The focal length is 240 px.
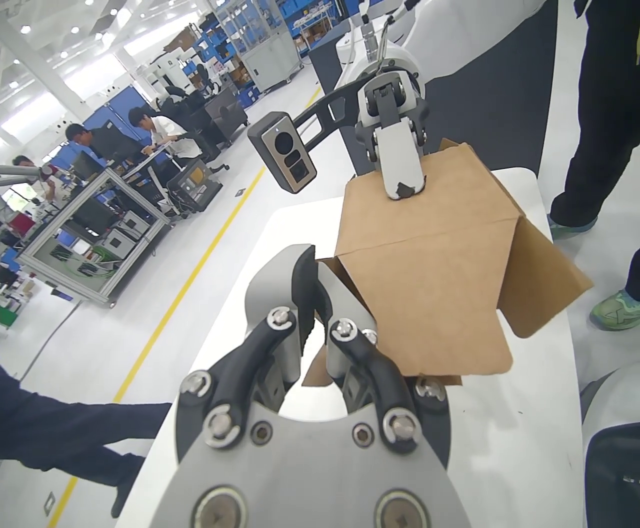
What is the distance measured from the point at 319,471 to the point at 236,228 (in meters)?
2.28

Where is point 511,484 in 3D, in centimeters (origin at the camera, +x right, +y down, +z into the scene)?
(19.2, 20.9, 20.3)

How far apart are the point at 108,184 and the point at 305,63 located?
4.67 m

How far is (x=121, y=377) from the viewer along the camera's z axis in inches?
66.92

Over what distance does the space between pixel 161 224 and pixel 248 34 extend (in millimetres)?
4063

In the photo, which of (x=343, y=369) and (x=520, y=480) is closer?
(x=343, y=369)

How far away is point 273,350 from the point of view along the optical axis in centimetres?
7.8

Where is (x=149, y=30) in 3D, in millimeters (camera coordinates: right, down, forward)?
(-3581, -5223, 4759)

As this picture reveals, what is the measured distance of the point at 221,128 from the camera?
3.74 metres

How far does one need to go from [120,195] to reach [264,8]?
425.7 cm

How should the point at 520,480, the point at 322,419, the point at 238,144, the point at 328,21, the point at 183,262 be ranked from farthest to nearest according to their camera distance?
the point at 328,21 > the point at 238,144 > the point at 183,262 > the point at 322,419 > the point at 520,480

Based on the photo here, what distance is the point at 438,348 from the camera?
0.273 feet

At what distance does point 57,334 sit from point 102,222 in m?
1.56

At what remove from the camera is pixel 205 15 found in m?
4.69

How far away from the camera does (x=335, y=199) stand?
599mm

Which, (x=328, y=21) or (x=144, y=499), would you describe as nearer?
(x=144, y=499)

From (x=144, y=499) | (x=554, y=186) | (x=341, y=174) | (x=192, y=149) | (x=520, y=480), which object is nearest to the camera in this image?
(x=520, y=480)

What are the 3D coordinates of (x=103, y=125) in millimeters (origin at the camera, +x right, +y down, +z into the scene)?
(-2071, -1404, 2216)

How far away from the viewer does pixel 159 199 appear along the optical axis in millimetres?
2857

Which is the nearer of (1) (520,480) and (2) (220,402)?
(2) (220,402)

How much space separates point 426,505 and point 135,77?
6.63 metres

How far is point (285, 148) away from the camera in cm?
21.1

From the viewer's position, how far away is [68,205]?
2.19 m
